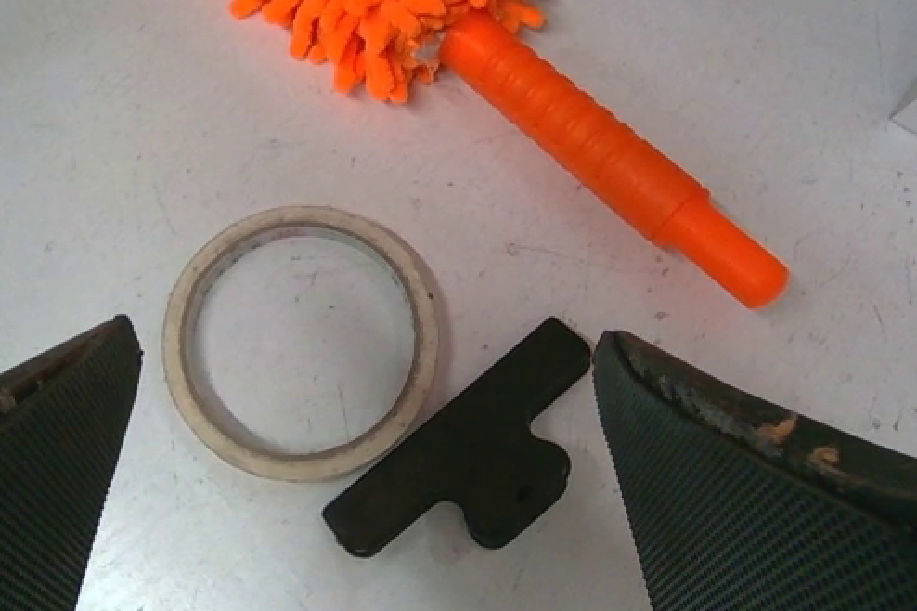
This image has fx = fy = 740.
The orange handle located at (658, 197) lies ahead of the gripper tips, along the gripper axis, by 8.3 centimeters.
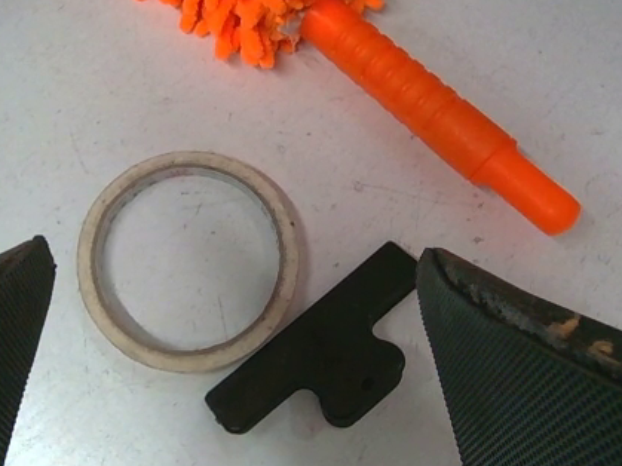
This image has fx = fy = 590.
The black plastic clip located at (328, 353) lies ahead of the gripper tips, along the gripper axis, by 1.4 centimeters.
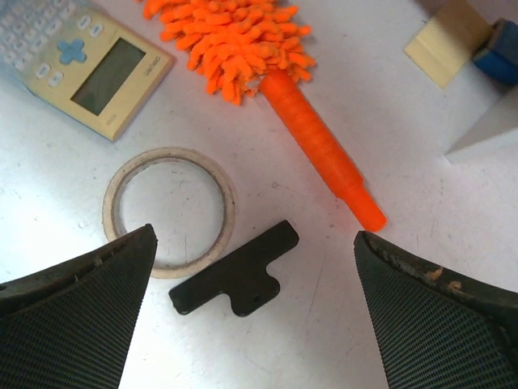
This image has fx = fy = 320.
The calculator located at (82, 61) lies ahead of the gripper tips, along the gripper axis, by 13.5 centimeters.
